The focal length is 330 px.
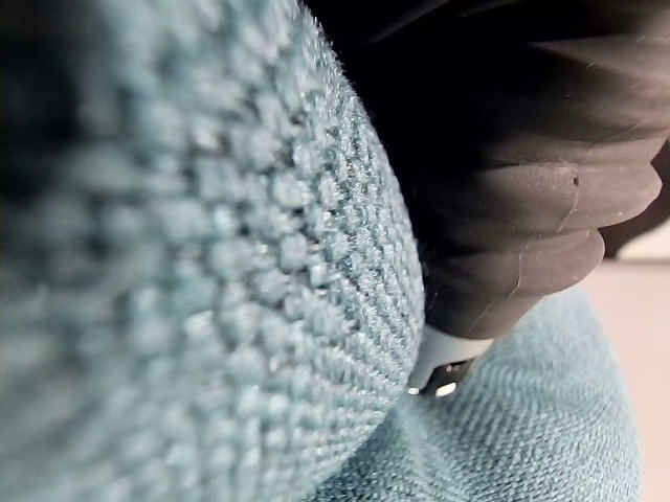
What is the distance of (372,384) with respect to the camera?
70 millimetres

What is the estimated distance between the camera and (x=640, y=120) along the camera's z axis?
63 mm

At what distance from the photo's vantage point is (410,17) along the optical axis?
2.42 inches

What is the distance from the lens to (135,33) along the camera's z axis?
0.028 meters

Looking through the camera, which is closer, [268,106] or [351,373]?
[268,106]

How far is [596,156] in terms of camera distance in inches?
2.66

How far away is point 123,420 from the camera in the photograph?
33 mm

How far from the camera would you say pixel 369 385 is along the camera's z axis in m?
0.069

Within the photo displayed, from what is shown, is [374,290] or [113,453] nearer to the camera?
[113,453]

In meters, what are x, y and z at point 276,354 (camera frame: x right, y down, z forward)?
(-0.009, 0.012, 0.046)

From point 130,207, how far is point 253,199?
1.3 cm

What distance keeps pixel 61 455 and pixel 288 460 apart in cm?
3.3

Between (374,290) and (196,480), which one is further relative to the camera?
(374,290)

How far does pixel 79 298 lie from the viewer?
0.098 feet

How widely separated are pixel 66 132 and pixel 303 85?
0.086 ft

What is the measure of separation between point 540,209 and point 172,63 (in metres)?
0.069

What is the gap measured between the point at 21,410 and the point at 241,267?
23mm

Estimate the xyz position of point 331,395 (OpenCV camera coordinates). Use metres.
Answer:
(-0.002, 0.023, 0.060)

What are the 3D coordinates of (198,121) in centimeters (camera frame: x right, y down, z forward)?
(-1.4, -1.5, 3.3)

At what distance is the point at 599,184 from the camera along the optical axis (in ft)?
0.229
